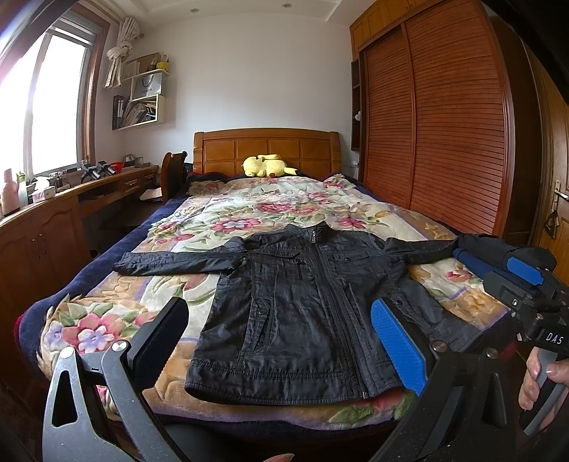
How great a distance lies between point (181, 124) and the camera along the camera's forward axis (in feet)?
5.669

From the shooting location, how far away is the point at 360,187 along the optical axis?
1.584 metres

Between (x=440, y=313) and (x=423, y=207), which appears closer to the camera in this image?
(x=440, y=313)

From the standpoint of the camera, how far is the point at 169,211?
103.4 cm

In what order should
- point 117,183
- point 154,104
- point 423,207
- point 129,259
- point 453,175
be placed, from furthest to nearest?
point 154,104 → point 117,183 → point 423,207 → point 453,175 → point 129,259

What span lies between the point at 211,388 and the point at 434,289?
1.773 feet

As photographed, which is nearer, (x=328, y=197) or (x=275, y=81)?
(x=328, y=197)

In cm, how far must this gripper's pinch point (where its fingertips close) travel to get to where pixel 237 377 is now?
19.1

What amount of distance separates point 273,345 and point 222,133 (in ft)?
6.282

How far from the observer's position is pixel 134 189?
1.432 meters

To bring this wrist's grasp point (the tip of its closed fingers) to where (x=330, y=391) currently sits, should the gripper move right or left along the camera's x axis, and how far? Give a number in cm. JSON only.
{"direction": "right", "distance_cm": 7.0}

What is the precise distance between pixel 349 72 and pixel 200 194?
6.191 feet

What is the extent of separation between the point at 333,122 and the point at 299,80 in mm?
532

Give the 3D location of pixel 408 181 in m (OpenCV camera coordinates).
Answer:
(0.800, -0.350, 1.144)

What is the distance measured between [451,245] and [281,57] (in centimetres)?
209.6

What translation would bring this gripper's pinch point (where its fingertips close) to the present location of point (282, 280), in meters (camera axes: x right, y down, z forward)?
(0.011, 0.063, 0.375)

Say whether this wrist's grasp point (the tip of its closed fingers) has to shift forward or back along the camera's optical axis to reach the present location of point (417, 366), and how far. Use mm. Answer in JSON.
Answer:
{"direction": "back", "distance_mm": 69}

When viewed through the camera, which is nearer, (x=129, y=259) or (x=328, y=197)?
(x=129, y=259)

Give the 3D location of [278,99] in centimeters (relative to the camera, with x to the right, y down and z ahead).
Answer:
(-0.1, -129.7, 175.5)

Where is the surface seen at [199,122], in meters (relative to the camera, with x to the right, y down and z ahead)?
(-0.734, -1.083, 1.751)

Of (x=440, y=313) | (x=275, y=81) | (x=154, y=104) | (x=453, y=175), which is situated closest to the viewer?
(x=440, y=313)

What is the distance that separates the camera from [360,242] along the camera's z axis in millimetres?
693

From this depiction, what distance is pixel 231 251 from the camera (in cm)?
60.6

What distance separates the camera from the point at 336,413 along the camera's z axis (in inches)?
8.42

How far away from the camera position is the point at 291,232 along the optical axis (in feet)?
2.465

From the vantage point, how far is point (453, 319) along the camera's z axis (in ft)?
0.998

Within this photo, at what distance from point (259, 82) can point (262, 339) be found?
82.79 inches
